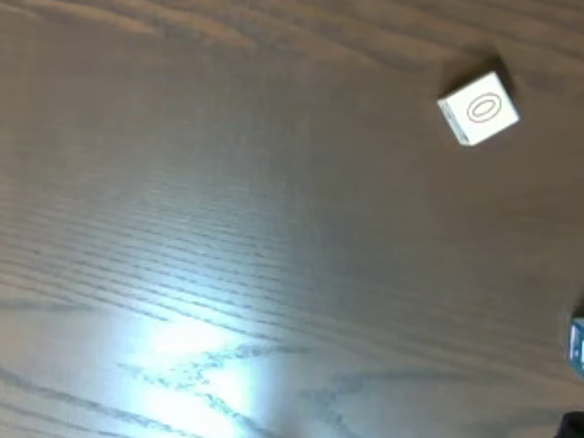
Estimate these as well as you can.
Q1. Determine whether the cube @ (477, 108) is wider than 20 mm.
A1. Yes

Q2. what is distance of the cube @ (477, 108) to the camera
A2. Its depth is about 343 mm.

